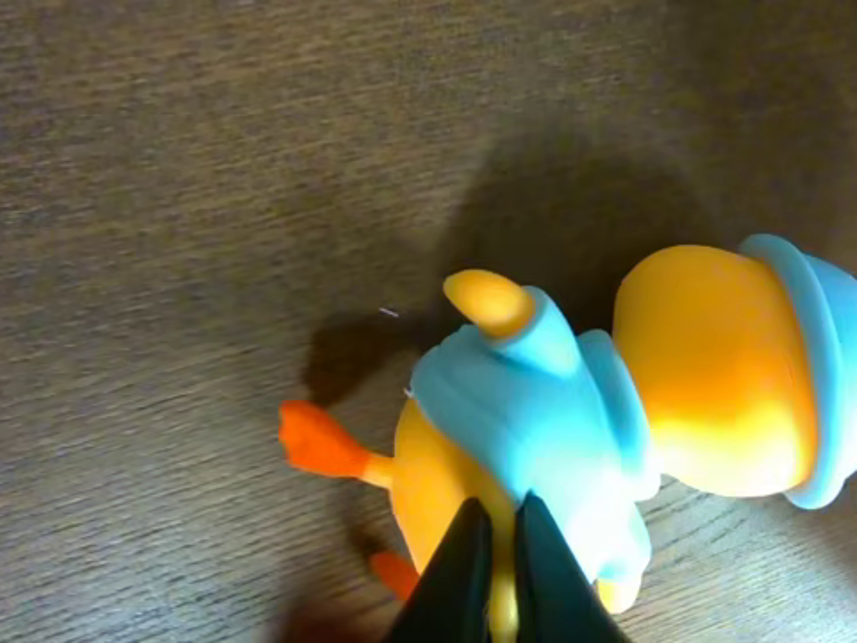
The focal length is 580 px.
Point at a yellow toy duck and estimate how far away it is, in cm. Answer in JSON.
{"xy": [731, 399], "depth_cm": 10.5}
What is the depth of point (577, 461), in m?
0.101
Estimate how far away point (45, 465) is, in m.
0.120
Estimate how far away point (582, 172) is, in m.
0.132
